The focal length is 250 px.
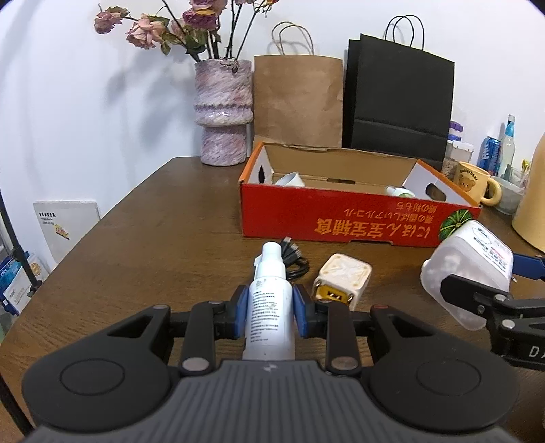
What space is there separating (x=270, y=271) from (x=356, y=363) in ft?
0.319

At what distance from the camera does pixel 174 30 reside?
1.356 feet

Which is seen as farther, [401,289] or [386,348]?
[401,289]

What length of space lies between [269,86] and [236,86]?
9.4cm

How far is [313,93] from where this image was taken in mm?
512

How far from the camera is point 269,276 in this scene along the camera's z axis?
5.75 inches

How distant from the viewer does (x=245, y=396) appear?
0.157ft

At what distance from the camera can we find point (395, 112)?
47.6 centimetres

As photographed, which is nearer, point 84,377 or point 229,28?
point 84,377

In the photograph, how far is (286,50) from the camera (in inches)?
20.28

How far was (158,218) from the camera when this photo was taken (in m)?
0.345

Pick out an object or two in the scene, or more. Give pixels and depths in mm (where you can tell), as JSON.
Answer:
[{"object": "white charger cube", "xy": [342, 276], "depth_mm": 205}, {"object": "brown paper bag", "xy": [298, 102], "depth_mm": 525}, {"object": "black cable", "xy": [295, 262]}, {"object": "open red cardboard box", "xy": [341, 223], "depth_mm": 292}, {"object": "white cup", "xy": [290, 179], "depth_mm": 379}, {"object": "purple vase", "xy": [223, 109], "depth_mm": 483}]

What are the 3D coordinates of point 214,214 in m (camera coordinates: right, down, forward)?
(-0.082, -0.019, 0.362)

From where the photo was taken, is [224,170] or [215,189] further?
[224,170]

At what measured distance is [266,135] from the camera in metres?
0.578

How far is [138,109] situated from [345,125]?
0.561 m

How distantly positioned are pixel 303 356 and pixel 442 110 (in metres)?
0.604

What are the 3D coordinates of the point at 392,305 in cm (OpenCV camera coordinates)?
(11.8, 7.5, 21.8)
